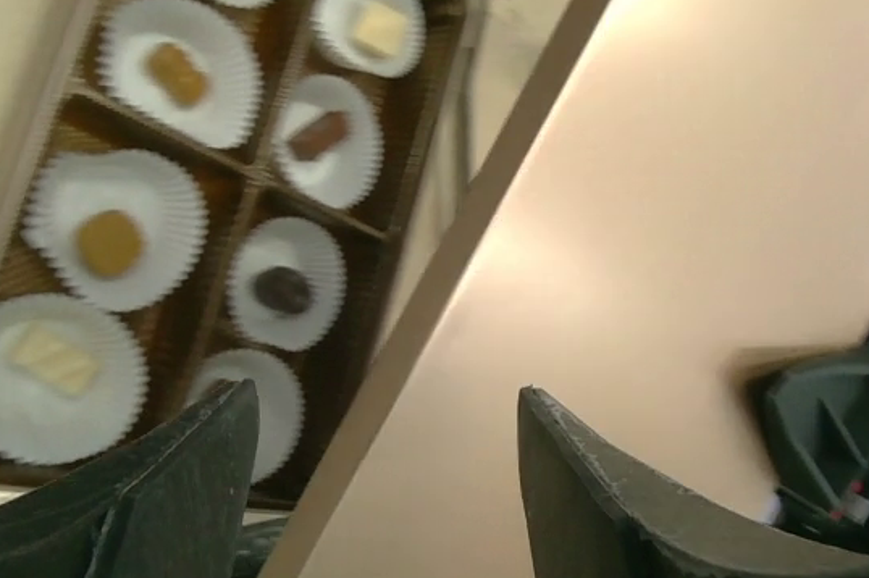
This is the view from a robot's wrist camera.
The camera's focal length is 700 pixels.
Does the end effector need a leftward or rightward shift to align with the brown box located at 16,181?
left
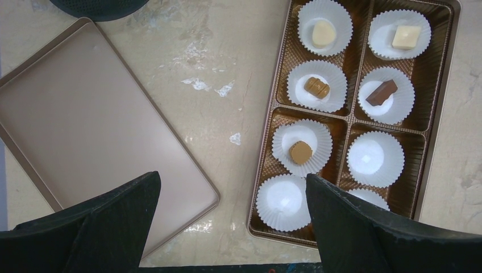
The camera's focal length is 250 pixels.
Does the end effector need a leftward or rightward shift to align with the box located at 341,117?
right
